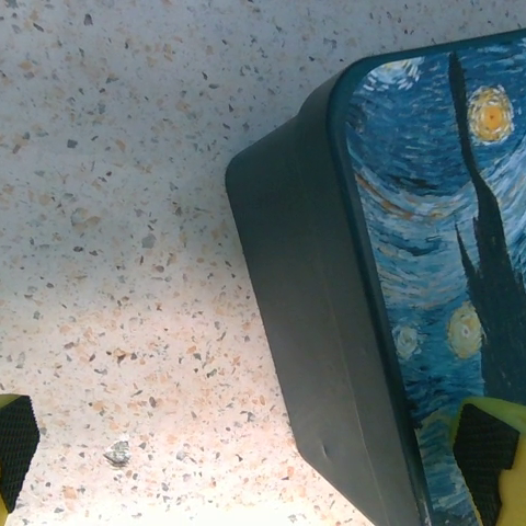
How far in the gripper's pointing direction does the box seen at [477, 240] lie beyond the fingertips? Along where the gripper points, the separation between its tips and the box seen at [477, 240] is 1.9 cm.
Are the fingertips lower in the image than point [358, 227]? Yes.
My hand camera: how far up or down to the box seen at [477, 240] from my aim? In the gripper's frame, the box seen at [477, 240] sits relative to its pointing line, up or down, at 3.5 cm up.
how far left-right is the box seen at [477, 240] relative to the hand The side offset from the fingertips to the box seen at [477, 240] works out to 5.2 cm right.
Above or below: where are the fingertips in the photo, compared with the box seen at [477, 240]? The fingertips appear below the box seen at [477, 240] in the photo.
